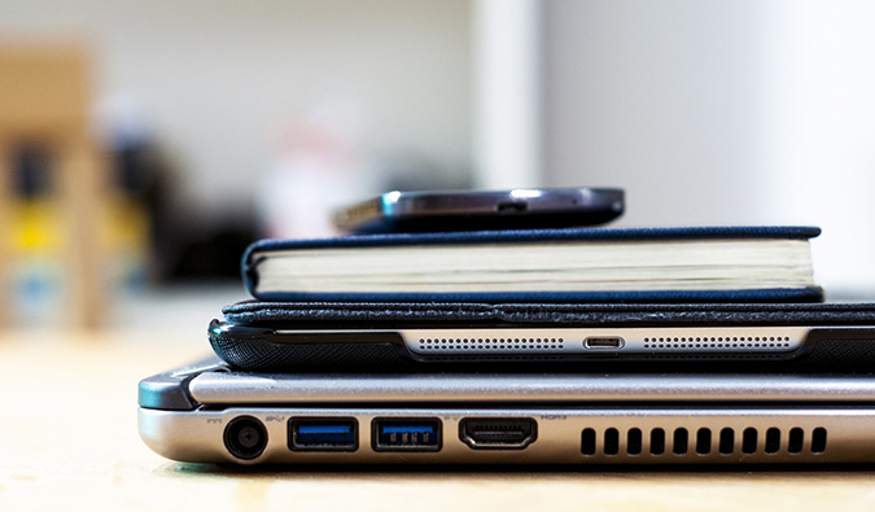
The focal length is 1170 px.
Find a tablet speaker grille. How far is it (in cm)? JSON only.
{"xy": [716, 342], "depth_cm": 23.1}
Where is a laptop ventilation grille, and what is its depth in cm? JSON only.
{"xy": [700, 442], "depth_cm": 22.9}
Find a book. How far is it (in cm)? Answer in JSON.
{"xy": [546, 266], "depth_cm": 24.1}
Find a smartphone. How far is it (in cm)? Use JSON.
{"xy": [482, 210], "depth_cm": 25.8}
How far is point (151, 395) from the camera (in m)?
0.233
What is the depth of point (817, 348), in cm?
23.1
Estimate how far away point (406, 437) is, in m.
0.231
